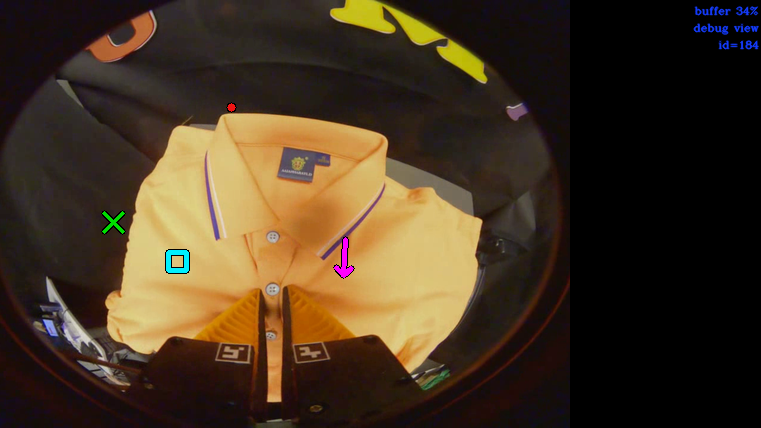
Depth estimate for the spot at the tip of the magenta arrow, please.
Roughly 5.0 inches from the viewpoint.
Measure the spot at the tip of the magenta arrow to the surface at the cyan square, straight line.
Around 5.0 inches, point to point.
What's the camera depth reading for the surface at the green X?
The camera is 22.1 inches from the surface at the green X.
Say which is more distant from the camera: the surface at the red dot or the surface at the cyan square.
The surface at the red dot, I'd say.
